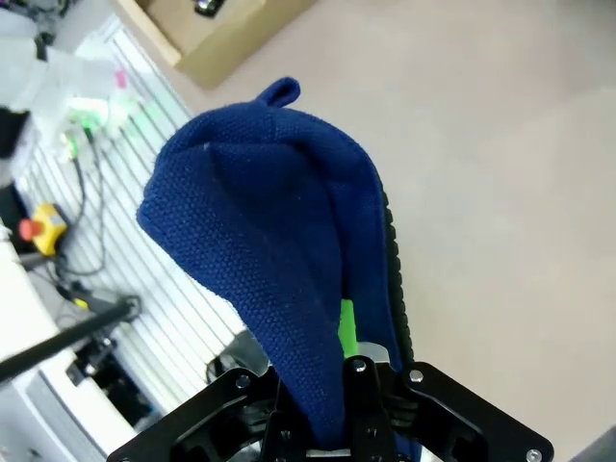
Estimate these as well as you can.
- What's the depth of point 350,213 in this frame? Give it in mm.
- 128 mm.
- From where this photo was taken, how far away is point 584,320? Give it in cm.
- 32.2 cm.
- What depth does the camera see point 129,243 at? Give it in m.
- 0.591 m.
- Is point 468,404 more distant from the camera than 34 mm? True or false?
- True.
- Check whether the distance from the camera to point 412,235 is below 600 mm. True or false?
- True.
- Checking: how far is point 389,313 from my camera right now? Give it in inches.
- 5.3 in.
